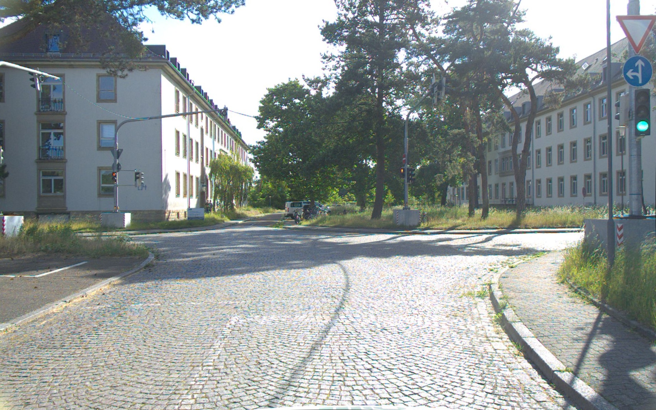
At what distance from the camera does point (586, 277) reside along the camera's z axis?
30.3ft

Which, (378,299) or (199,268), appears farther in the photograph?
(199,268)

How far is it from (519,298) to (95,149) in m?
40.6

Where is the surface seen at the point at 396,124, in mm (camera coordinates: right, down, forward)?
(4113, -4817, 36077)

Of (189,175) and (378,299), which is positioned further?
(189,175)

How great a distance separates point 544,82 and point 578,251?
71.0ft

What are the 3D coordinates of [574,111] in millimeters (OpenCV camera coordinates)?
(26403, -9415, 60494)

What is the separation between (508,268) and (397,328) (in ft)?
22.1

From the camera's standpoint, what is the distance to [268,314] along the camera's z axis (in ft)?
25.1

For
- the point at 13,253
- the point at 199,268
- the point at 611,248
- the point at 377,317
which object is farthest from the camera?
the point at 13,253

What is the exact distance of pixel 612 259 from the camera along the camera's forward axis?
9.13 meters

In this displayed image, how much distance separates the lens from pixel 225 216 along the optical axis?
5199 cm

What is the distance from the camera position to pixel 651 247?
873 centimetres

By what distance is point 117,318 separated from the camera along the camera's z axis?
7814 millimetres

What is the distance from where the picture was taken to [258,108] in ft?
170

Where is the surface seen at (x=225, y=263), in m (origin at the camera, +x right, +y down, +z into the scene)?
(-2.84, 1.55, 14.55)

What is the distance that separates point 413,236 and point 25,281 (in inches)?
673

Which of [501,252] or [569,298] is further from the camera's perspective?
[501,252]

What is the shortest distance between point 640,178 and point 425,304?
46.9 m

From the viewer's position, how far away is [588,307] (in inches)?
305

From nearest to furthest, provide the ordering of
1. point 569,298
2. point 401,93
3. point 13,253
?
point 569,298
point 13,253
point 401,93

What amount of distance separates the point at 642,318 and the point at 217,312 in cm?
547

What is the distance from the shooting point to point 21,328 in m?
7.49
